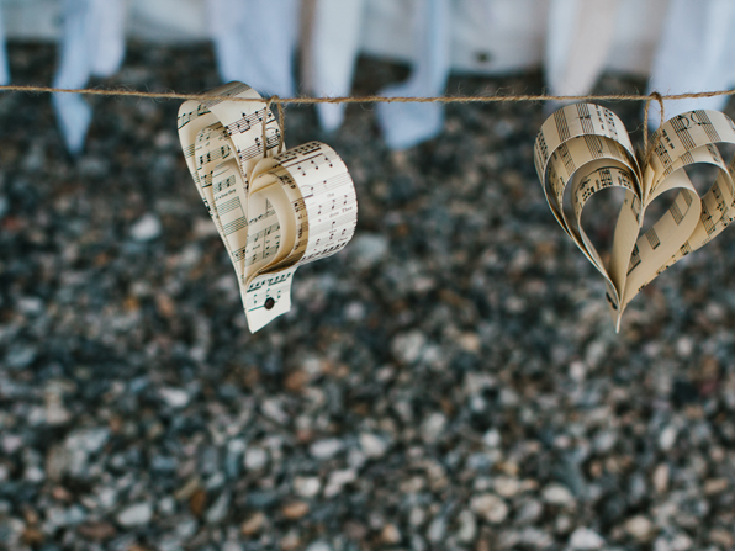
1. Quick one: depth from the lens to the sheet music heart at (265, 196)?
18.8 inches
